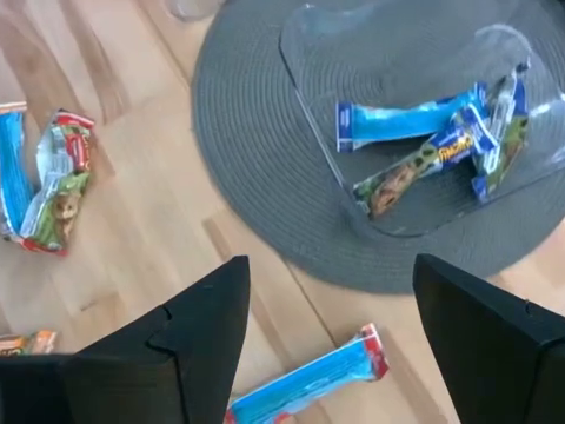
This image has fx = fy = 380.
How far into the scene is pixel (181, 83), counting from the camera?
36.9 cm
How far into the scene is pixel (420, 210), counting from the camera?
32.4 cm
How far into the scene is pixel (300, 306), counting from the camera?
31.6 cm
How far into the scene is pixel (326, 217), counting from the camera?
32.9 cm
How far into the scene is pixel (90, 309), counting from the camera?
32.9 cm
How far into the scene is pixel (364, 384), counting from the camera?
29.9 cm
